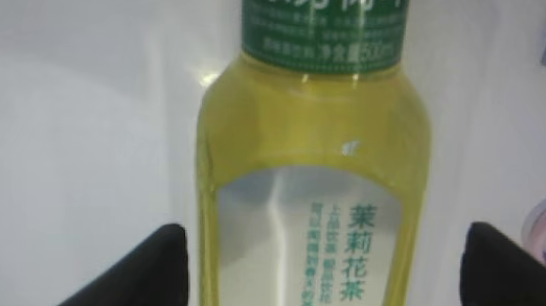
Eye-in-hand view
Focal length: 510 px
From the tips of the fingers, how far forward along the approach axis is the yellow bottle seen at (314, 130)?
0.6 cm.

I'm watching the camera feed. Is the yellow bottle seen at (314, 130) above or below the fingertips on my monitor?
Above.

